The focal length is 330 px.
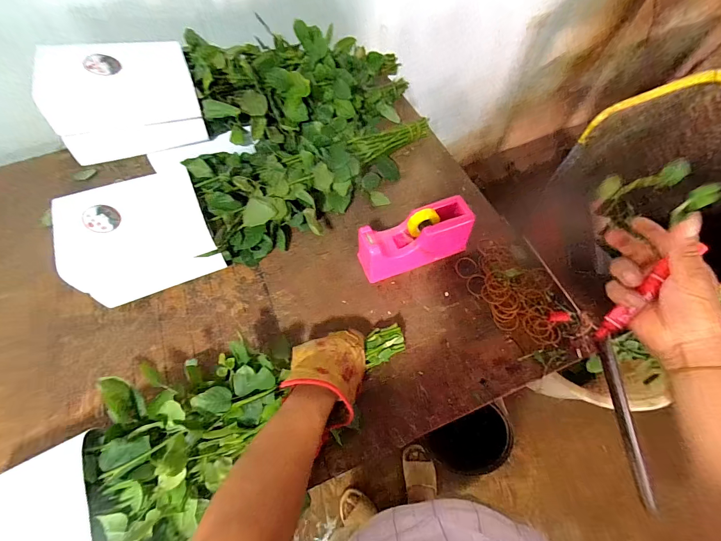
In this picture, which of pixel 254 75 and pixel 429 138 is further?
pixel 429 138

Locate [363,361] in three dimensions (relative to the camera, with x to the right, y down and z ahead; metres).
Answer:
(0.004, 0.131, 0.473)

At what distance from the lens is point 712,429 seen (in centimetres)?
28.0

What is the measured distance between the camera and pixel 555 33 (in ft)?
4.178

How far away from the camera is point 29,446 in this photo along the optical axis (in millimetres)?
496

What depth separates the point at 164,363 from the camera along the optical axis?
55.4cm

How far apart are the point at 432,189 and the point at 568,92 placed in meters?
1.357

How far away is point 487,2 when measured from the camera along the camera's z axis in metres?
1.128

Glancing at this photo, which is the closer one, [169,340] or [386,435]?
[386,435]

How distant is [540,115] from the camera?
160.7 cm

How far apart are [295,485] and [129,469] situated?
0.229 metres

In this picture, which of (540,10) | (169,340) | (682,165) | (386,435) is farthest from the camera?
(540,10)

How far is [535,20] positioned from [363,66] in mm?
917

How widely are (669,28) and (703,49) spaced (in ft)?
1.312

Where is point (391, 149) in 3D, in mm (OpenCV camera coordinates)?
(69, -269, 730)

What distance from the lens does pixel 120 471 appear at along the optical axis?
38.2 cm

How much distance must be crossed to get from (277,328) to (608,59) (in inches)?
74.82

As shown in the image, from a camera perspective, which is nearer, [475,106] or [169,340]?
[169,340]

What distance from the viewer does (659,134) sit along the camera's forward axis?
576mm

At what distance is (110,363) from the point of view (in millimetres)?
549

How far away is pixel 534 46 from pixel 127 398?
165.0cm

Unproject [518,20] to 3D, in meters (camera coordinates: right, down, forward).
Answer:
(0.557, -0.884, 1.168)

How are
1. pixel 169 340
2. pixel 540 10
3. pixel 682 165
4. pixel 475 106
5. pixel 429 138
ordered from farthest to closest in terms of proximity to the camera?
pixel 475 106
pixel 540 10
pixel 429 138
pixel 169 340
pixel 682 165
